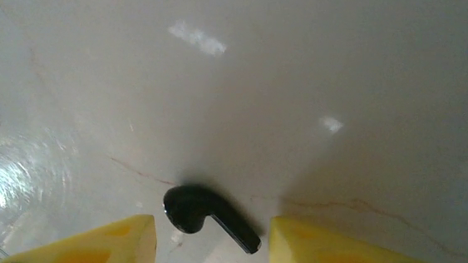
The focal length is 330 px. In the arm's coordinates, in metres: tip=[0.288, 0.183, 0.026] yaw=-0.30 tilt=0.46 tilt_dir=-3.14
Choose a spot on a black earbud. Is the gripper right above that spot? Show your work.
Black earbud: at (188, 204)
Where the gripper would land: (220, 215)
Error right in the image: about -0.009 m
Error up in the image: about 0.003 m
Image right, in the arm's axes = (cos(yaw), sin(yaw)) = (cos(-0.30), sin(-0.30)) = (0.955, -0.296)
Image up, in the arm's axes = (-sin(yaw), cos(yaw)) = (0.296, 0.955)
Move = error right * image right + error up * image up = -0.009 * (0.955, -0.296) + 0.003 * (0.296, 0.955) = (-0.008, 0.006) m
Goal = tip + move = (0.288, 0.183) + (-0.008, 0.006) = (0.280, 0.189) m
Length of the move = sqrt((-0.008)^2 + 0.006^2) = 0.010 m
Lined up (within 0.02 m)? 0.010 < 0.02, so yes
